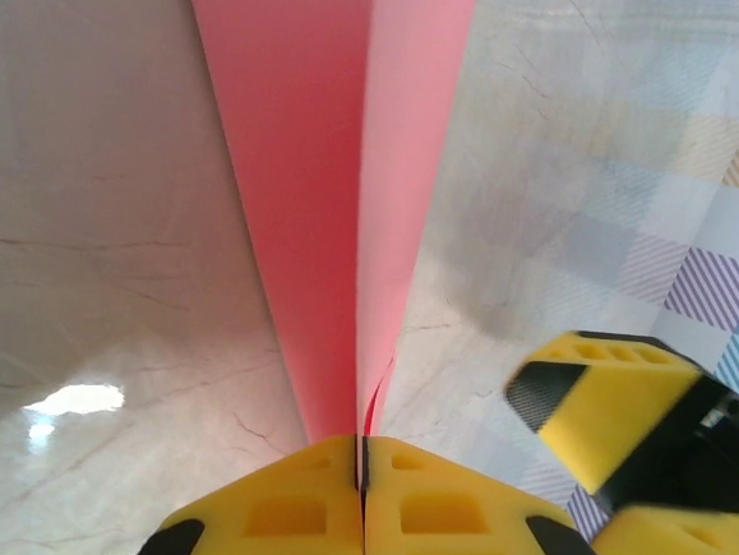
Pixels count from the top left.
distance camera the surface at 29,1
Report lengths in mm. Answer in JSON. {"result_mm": 62}
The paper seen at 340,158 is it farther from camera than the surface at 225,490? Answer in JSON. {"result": true}
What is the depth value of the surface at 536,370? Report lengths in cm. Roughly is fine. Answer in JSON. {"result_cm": 16}
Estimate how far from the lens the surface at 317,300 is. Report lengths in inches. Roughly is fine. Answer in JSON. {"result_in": 4}
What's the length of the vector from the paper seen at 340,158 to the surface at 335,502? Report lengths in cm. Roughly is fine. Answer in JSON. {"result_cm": 7}
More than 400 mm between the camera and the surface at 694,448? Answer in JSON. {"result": false}
